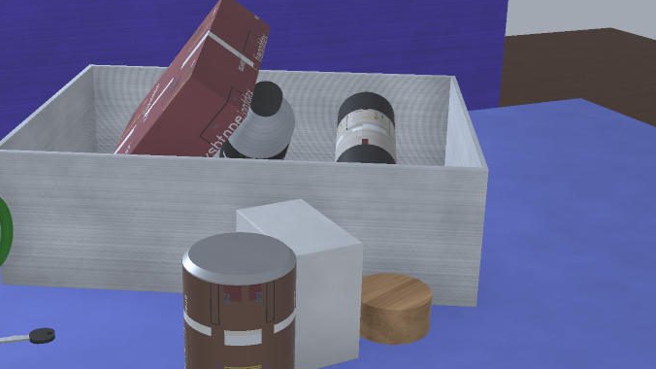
the point at 327,145 ↔ the cylinder located at 394,309 distance ... 0.368 m.
straight-line distance the box located at 202,87 to the can located at 239,324 ... 0.240 m.
the can located at 239,324 camera distance ... 0.592 m.
